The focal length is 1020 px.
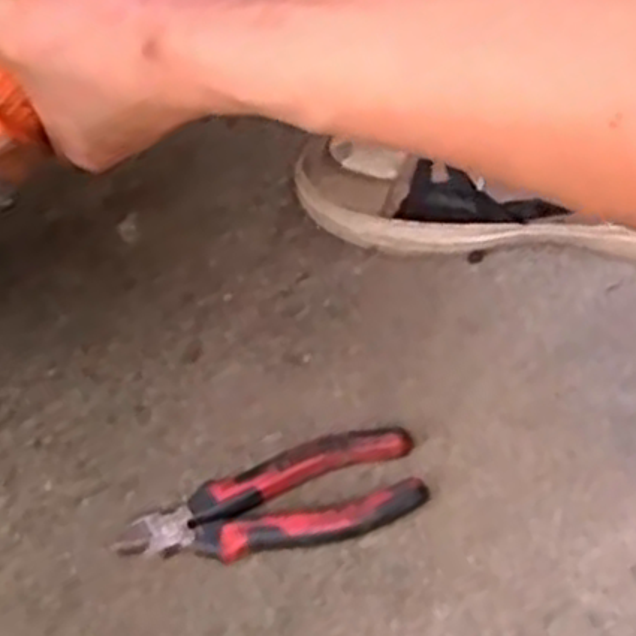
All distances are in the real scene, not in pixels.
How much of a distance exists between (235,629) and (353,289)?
8.66 inches

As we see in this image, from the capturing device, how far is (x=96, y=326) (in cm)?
64.5

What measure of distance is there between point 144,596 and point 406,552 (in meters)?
0.14

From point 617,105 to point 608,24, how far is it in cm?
2.5

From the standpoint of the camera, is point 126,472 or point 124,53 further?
point 126,472

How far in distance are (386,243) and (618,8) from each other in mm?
355

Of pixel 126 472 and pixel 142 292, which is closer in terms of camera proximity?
pixel 126 472

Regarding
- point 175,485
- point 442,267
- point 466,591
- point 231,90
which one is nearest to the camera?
point 231,90

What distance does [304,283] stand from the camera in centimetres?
64.3

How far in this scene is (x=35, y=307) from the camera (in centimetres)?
66.5

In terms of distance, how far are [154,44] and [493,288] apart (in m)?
0.31

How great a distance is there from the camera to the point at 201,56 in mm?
356

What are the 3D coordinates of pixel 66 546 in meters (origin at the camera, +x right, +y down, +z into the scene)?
(-0.133, 0.123, 0.558)

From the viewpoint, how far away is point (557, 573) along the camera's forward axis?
0.51 m

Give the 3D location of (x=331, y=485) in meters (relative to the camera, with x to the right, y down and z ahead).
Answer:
(0.007, 0.092, 0.557)

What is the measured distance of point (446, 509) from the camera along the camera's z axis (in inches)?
21.17

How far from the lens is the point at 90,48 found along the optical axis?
36.0 cm

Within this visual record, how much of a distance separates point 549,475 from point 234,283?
0.23 metres

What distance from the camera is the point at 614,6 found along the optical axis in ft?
0.93

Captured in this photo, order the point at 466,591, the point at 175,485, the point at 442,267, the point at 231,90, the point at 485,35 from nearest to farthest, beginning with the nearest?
1. the point at 485,35
2. the point at 231,90
3. the point at 466,591
4. the point at 175,485
5. the point at 442,267

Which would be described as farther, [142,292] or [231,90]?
[142,292]

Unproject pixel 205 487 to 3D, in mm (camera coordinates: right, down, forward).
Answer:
(-59, 90, 548)

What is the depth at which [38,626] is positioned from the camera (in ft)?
1.75
